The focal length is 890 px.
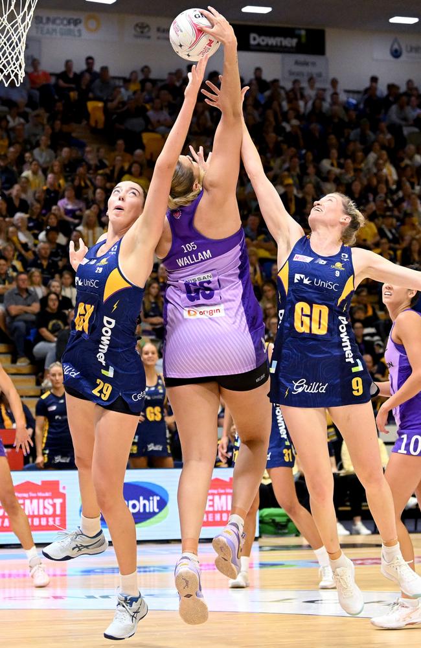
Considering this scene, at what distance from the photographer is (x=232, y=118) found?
473 centimetres

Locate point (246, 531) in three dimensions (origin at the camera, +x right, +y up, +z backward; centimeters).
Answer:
(31, -181, -779)

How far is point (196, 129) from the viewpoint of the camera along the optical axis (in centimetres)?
1880

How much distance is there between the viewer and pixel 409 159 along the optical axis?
19.9 meters

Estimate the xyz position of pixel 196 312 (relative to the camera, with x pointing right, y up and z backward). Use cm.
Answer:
(-8, 6, -480)

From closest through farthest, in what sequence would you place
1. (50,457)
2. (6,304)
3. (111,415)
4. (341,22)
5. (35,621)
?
(111,415)
(35,621)
(50,457)
(6,304)
(341,22)

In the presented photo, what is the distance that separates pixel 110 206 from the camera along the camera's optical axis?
197 inches

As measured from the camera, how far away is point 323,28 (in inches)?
819

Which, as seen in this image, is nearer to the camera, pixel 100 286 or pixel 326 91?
pixel 100 286

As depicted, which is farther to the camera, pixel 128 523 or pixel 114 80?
pixel 114 80

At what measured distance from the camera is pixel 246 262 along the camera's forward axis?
16.3ft

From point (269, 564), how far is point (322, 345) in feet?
14.9

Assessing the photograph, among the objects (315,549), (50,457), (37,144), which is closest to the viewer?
(315,549)

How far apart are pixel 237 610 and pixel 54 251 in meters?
9.46

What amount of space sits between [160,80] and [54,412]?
35.2 ft

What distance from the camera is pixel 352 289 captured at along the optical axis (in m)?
5.18

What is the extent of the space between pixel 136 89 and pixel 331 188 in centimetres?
454

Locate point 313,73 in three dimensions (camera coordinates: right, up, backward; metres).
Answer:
(2.42, 5.87, -20.88)

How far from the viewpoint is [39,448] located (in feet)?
37.1

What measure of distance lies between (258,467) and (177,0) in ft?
50.7

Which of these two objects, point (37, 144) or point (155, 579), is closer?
point (155, 579)

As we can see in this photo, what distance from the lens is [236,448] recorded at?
819 centimetres

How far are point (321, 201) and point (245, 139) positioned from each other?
62 cm
